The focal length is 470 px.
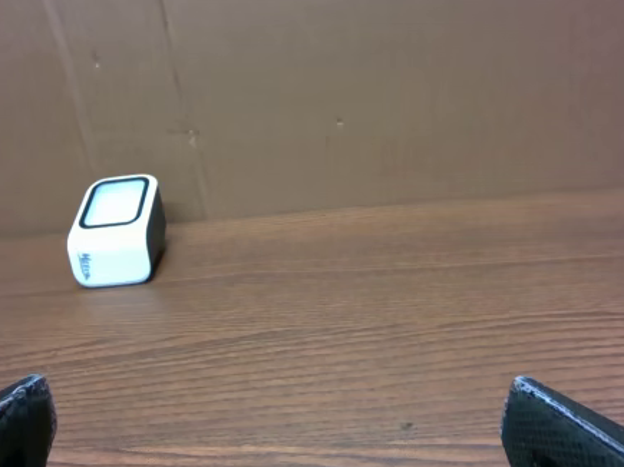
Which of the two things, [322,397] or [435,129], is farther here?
[435,129]

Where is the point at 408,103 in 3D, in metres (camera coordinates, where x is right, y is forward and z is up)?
(0.116, 0.578, 0.158)

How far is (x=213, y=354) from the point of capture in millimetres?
387

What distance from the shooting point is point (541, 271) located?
1.497ft

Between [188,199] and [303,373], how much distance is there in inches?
14.20

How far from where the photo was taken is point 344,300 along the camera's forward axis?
44.1 cm

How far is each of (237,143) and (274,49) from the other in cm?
12.7

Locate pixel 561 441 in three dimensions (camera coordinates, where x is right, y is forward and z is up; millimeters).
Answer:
(41, 80, -34)

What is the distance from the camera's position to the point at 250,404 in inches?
13.13

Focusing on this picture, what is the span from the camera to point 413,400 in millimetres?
327

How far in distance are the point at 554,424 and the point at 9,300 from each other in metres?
0.565

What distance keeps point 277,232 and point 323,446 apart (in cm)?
32.5

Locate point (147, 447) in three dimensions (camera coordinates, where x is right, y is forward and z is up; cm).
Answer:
(-11.2, 30.6, -14.5)

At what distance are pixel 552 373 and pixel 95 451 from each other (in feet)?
1.058

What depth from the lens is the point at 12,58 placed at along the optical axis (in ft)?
1.833

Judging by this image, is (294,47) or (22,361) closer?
(22,361)

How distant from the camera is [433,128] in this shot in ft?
1.934

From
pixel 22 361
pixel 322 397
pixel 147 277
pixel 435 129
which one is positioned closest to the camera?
pixel 322 397

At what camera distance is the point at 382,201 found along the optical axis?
2.077 ft

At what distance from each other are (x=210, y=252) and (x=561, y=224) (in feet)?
1.321

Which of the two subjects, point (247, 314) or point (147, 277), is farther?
point (147, 277)

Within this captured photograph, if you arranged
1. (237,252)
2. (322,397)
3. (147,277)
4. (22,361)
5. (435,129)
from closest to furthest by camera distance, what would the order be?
(322,397)
(22,361)
(147,277)
(237,252)
(435,129)

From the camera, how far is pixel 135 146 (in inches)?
23.89
